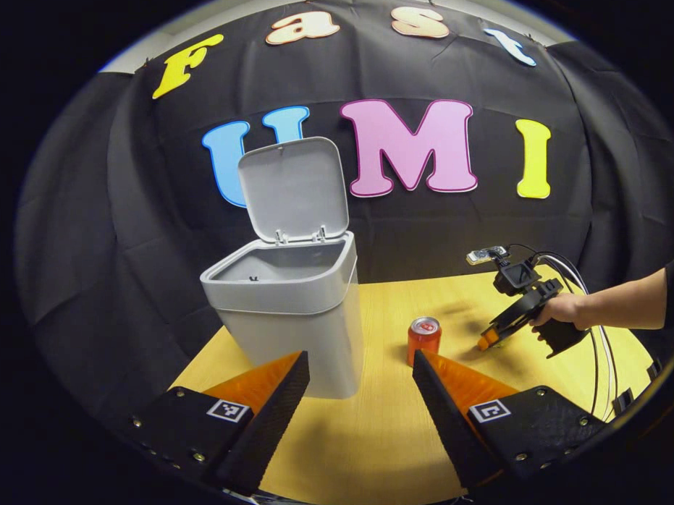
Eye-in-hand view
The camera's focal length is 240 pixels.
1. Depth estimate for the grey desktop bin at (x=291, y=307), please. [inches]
10.2 inches
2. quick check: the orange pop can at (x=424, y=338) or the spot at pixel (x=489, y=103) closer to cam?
the orange pop can at (x=424, y=338)
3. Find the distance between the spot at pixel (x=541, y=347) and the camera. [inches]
12.9 inches
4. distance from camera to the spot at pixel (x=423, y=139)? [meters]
0.510 meters
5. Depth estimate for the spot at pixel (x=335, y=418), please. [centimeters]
31.3 centimeters
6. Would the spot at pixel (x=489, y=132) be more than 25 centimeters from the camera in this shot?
yes
